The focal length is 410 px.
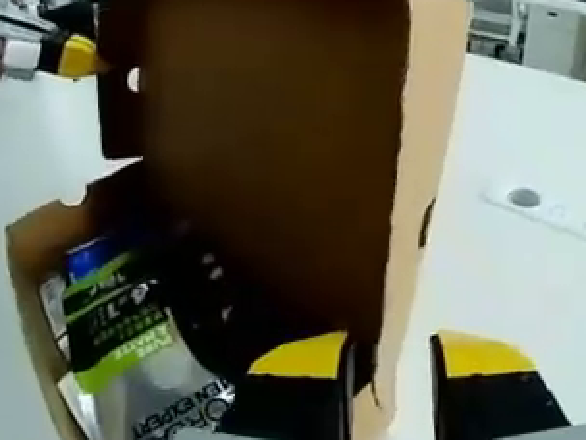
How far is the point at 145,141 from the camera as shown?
34.2 centimetres

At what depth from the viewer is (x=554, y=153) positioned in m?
0.478

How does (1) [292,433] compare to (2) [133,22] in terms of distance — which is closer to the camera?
(1) [292,433]

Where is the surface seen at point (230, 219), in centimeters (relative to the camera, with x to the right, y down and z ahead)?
(-3.9, 0.0, 25.1)

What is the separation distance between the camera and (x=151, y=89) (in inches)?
11.95

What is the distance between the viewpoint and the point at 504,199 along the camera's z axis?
0.408 m

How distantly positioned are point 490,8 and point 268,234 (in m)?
3.226

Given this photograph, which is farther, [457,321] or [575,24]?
[575,24]

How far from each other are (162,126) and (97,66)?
0.078 meters

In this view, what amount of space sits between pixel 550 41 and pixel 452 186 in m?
2.749

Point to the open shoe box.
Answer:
[39, 323]

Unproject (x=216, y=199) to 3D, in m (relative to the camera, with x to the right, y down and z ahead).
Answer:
(-0.049, -0.012, 0.258)

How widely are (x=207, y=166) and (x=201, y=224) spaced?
0.160 ft

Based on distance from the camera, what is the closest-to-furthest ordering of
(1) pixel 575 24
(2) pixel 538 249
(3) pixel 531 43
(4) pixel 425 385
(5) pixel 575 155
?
1. (4) pixel 425 385
2. (2) pixel 538 249
3. (5) pixel 575 155
4. (1) pixel 575 24
5. (3) pixel 531 43

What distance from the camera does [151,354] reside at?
209 mm

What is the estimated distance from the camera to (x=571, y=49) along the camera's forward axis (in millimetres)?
2194

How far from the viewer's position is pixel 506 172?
451mm

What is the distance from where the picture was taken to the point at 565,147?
48.9cm
